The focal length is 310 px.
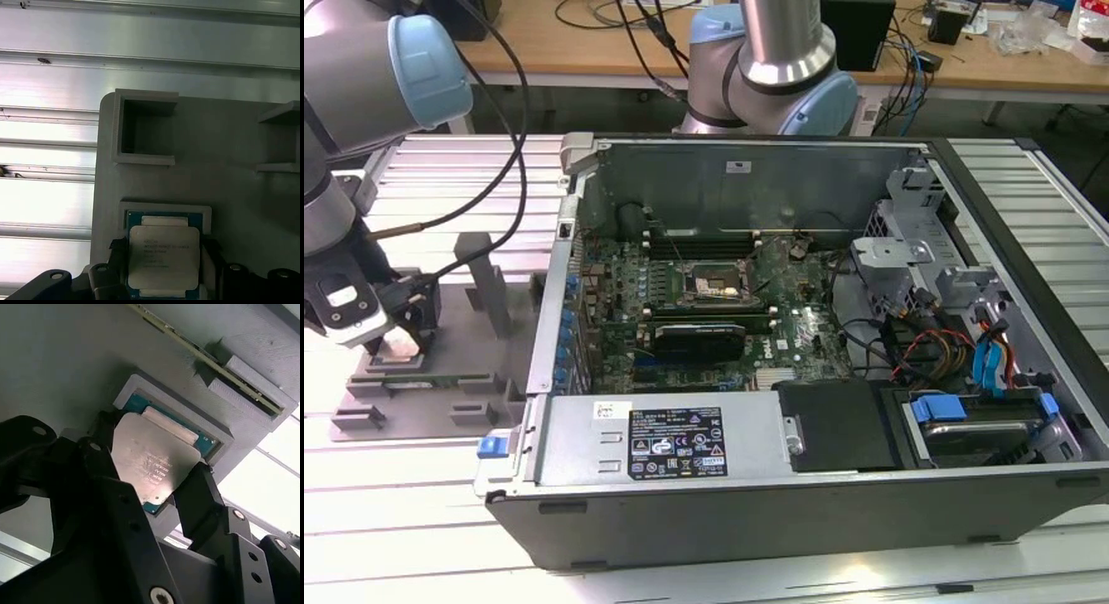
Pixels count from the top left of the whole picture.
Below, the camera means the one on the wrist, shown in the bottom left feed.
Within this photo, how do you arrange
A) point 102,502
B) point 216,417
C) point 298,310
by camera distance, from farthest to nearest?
point 216,417
point 298,310
point 102,502

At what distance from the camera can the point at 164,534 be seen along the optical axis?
188mm

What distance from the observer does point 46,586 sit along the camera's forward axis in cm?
6.0

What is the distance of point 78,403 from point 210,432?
2.54 inches

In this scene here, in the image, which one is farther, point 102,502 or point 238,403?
point 238,403

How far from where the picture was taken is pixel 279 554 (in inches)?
4.19

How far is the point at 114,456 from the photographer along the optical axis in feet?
0.464

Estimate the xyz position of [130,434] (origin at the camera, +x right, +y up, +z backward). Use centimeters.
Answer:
(-0.9, 0.8, -13.8)

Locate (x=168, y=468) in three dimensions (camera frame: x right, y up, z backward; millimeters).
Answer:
(9, -7, -147)

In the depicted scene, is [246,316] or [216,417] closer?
[246,316]

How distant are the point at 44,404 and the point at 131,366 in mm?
47

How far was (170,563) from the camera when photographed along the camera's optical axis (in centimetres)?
8.1

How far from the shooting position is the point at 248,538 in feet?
0.352

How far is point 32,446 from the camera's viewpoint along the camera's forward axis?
0.307ft

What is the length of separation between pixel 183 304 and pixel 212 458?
69 millimetres

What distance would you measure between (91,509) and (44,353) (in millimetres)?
85

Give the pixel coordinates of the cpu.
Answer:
(154, 463)

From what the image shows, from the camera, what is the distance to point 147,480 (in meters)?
0.149
